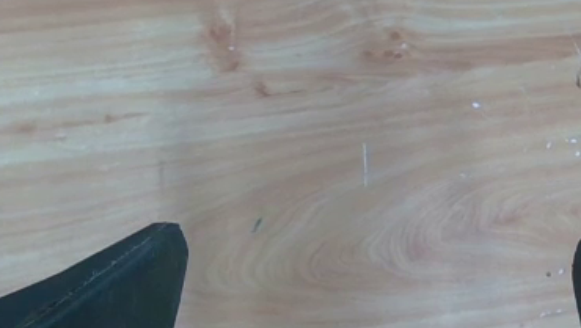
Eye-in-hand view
What's the depth of the point at 186,206 in this frame? Roughly is fine.
Around 345 mm
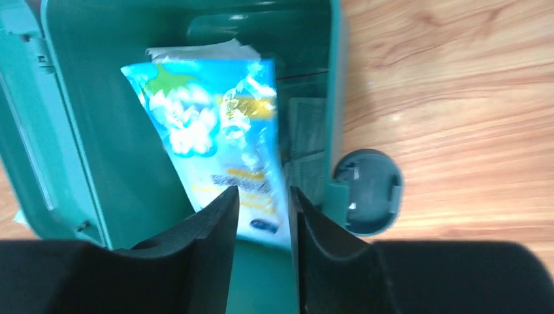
What's the depth of the point at 223,135 in this frame? Roughly is fine.
Around 166 mm
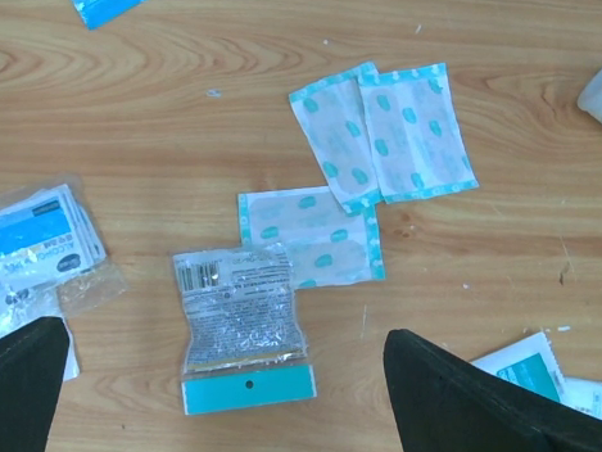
What's the depth of the point at 347,248 in this frame? Roughly is fine.
Around 359 mm
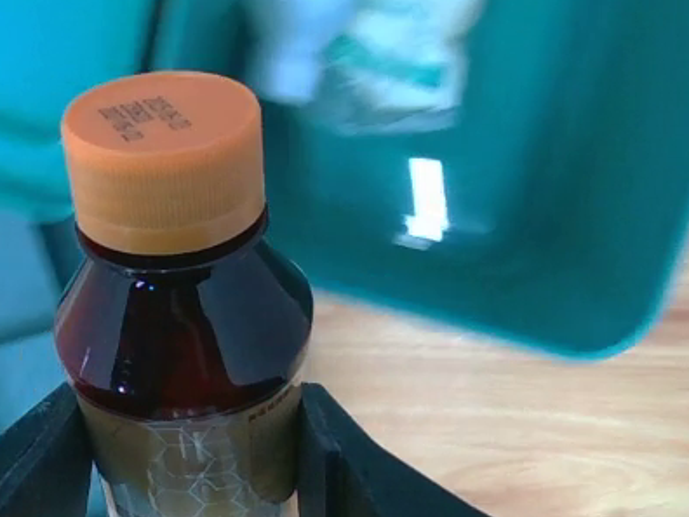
What's the depth of the orange cap at 166,174 in this frame? Roughly is fine.
Around 93 mm
